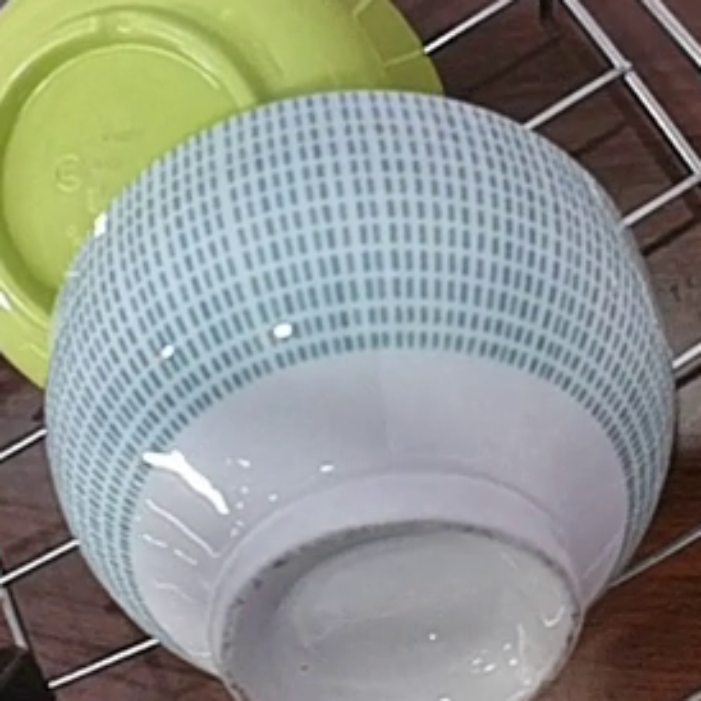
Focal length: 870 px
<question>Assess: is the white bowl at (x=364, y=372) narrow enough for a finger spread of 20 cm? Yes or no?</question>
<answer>Yes.</answer>
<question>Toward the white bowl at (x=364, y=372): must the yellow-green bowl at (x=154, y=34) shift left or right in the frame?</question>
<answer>Right.</answer>
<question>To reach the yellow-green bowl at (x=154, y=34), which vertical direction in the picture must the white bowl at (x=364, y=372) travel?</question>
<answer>Up.</answer>
